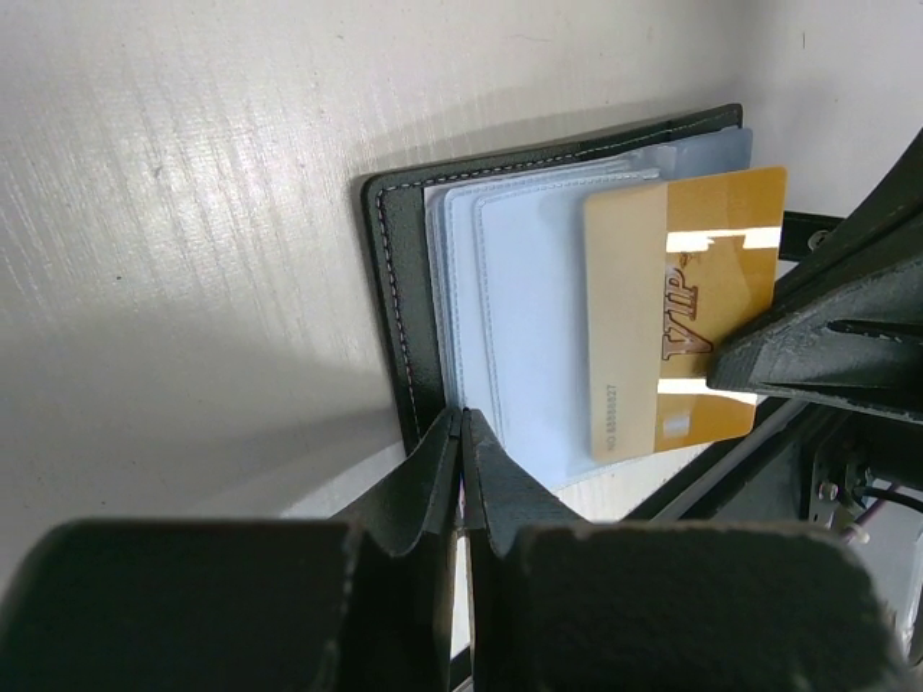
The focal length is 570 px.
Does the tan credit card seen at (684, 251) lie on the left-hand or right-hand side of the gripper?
right
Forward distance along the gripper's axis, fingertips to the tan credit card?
~3.2 cm
